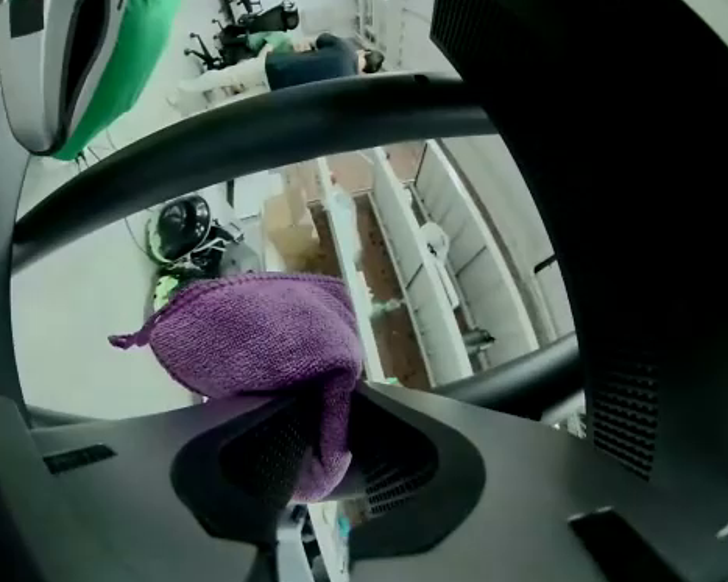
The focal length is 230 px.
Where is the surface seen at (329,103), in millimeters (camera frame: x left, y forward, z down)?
(19, 118, -115)

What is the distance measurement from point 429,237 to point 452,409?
1.41m

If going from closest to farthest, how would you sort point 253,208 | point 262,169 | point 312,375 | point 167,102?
point 312,375 < point 262,169 < point 167,102 < point 253,208

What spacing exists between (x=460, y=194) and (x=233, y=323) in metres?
1.62

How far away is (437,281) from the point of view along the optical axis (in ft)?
3.94

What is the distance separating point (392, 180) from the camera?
55.29 inches

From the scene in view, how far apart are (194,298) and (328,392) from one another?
69 millimetres

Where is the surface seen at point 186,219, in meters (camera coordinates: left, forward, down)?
(0.793, 0.853, -0.308)

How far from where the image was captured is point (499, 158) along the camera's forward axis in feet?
6.77

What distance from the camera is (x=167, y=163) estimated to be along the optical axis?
4.22 inches

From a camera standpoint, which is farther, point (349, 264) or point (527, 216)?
point (527, 216)

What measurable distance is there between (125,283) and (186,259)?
1.072 feet

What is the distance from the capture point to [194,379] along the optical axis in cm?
8.1

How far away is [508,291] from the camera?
4.095ft

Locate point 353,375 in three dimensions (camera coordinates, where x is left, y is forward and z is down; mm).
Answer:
(4, 100, 36)

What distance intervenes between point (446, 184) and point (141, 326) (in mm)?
2003

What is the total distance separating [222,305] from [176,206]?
3.821 feet

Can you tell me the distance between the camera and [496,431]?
2.45 inches

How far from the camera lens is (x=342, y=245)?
1.24 m

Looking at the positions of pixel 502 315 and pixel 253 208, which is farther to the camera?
pixel 253 208

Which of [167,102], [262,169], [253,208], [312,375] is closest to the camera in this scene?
[312,375]

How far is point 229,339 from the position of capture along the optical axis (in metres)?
0.09

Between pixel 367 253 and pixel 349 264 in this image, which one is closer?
pixel 349 264
